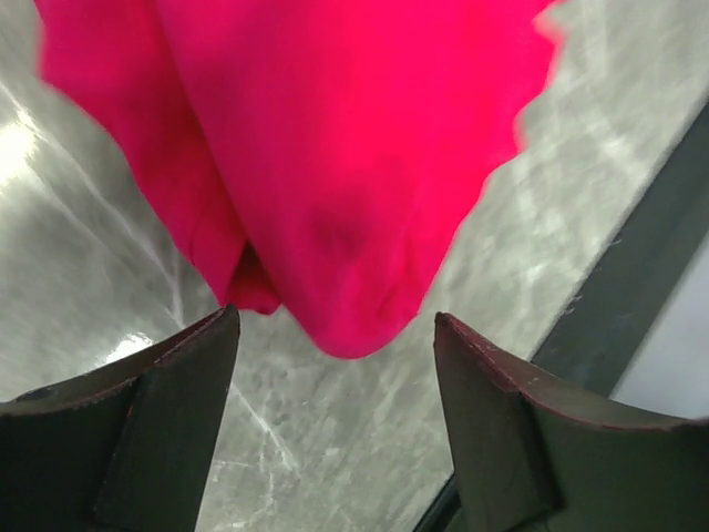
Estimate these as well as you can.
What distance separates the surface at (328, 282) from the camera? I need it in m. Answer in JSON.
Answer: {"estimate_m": 0.188}
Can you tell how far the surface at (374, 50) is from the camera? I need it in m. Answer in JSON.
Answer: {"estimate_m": 0.178}
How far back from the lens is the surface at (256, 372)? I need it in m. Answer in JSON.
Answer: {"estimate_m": 0.203}
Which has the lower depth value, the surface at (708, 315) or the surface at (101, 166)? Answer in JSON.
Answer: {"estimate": "surface at (101, 166)"}
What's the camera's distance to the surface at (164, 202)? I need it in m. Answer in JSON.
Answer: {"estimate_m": 0.157}
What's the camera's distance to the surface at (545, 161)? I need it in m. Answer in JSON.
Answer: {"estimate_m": 0.266}
